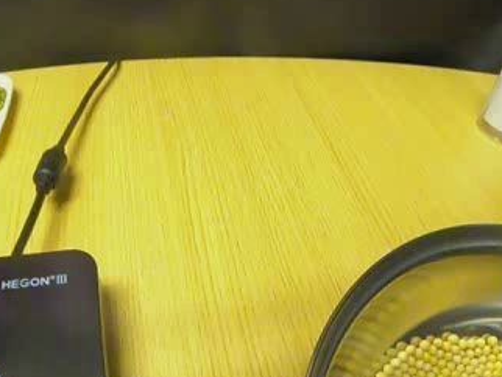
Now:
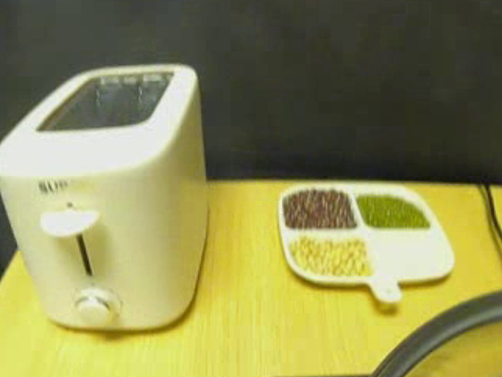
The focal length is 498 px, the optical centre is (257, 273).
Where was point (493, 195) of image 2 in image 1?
[119, 70]
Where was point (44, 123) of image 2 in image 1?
out of view
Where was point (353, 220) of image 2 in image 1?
out of view
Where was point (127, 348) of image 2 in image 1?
out of view
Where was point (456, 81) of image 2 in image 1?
out of view
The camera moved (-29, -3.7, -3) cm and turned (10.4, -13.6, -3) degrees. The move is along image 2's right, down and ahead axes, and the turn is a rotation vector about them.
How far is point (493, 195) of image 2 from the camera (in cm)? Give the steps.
Match in image 1: (119, 70)
Lens distortion: too large to triangulate
Estimated depth: about 53.5 cm
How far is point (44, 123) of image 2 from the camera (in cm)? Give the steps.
Match in image 1: out of view, so can't triangulate
Estimated depth: about 31.2 cm
